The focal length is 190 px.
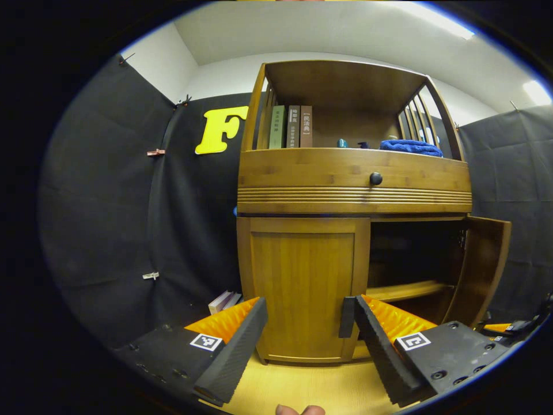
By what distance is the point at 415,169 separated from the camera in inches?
12.07

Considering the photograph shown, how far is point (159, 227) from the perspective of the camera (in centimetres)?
85.5

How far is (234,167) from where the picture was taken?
84.2 cm

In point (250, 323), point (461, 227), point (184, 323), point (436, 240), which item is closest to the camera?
point (250, 323)

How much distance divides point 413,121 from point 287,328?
927 millimetres

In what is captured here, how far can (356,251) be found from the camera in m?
0.338

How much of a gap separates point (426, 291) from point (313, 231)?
14.47 inches

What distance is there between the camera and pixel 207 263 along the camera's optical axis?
33.69 inches

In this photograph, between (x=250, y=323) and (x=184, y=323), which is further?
(x=184, y=323)

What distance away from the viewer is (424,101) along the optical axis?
40.2cm

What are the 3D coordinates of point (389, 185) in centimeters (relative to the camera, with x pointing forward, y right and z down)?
(32.1, 22.6, -5.2)

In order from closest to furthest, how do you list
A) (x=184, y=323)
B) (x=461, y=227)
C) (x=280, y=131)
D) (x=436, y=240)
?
(x=461, y=227)
(x=436, y=240)
(x=280, y=131)
(x=184, y=323)

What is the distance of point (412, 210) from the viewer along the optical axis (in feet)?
1.001

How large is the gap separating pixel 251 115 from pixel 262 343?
705 millimetres

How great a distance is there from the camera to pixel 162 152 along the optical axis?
34.01 inches

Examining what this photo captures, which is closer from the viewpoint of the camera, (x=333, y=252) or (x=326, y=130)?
(x=333, y=252)

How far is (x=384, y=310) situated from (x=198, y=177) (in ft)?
3.086

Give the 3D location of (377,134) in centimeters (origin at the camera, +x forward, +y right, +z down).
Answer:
(67.7, 43.8, -38.1)

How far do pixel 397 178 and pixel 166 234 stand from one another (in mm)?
1033

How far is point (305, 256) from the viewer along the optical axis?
36.3cm

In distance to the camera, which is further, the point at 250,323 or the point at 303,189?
the point at 303,189

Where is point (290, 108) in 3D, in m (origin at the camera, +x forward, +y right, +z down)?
(0.600, 0.033, -0.423)

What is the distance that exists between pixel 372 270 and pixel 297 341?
1.245ft
